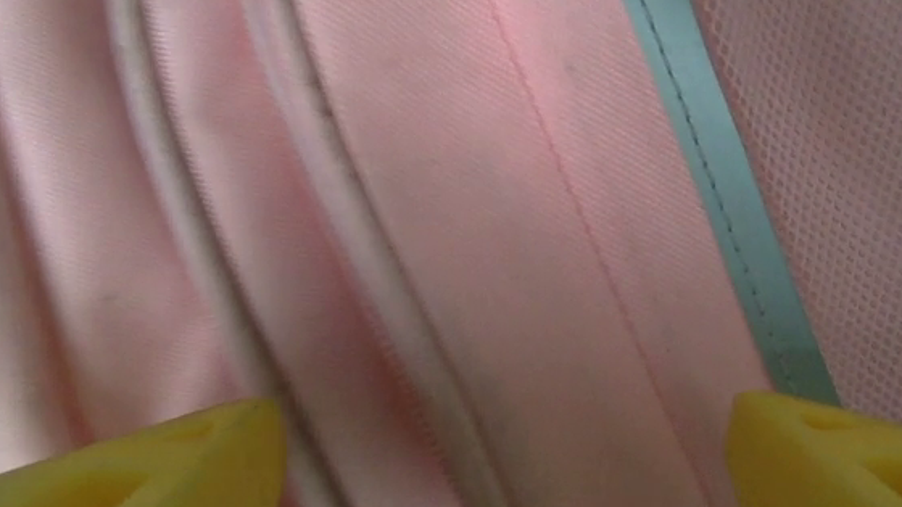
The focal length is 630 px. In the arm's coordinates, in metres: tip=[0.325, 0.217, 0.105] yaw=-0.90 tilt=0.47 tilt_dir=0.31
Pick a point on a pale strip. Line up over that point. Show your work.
Pale strip: at (686, 123)
Spot straight below the gripper: (495, 405)
Error right in the picture: about 0.030 m
Error up in the picture: about 0.045 m
Picture right, in the arm's axes = (cos(yaw), sin(yaw)) = (cos(-0.90), sin(-0.90)) = (0.622, -0.783)
Picture up, in the arm's axes = (-sin(yaw), cos(yaw)) = (0.783, 0.622)
Move = error right * picture right + error up * picture up = 0.030 * (0.622, -0.783) + 0.045 * (0.783, 0.622) = (0.054, 0.004) m
Target = tip + move = (0.325, 0.217) + (0.054, 0.004) = (0.379, 0.221) m
Length of the move = sqrt(0.054^2 + 0.004^2) = 0.054 m
Lined up already (within 0.02 m)? 0.054 >= 0.02, so no
